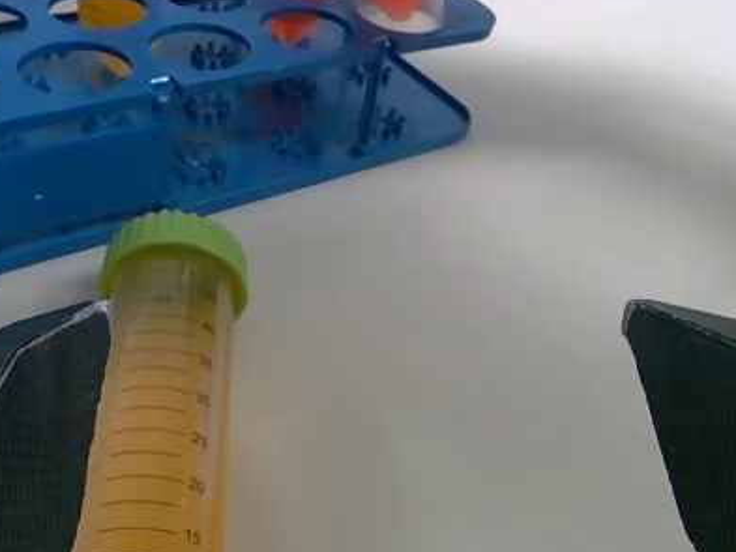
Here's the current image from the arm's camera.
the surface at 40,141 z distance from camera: 17.5 cm
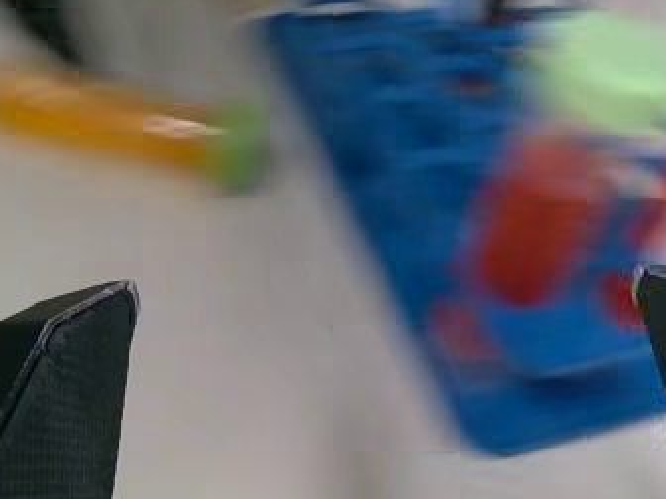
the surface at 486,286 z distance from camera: 22.4 cm
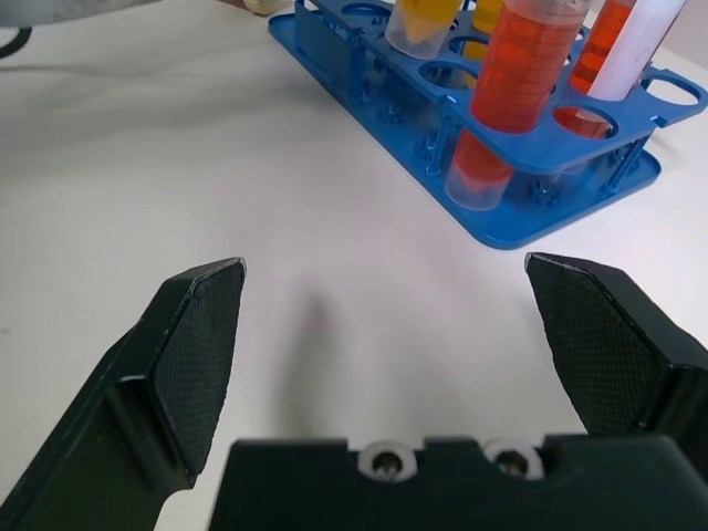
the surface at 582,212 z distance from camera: 20.7 cm
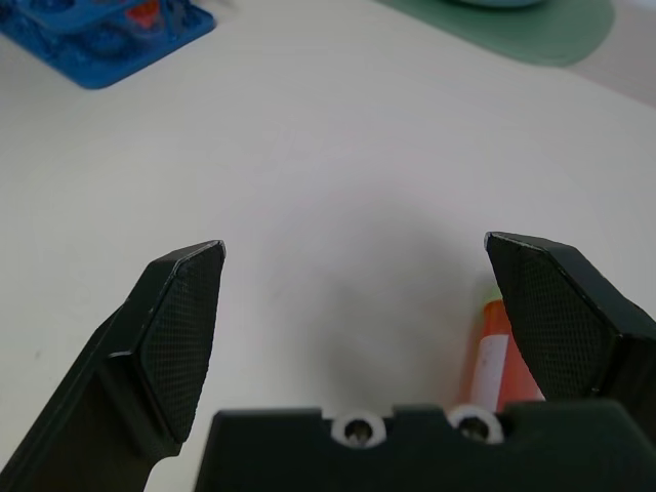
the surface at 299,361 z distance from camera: 17.4 cm
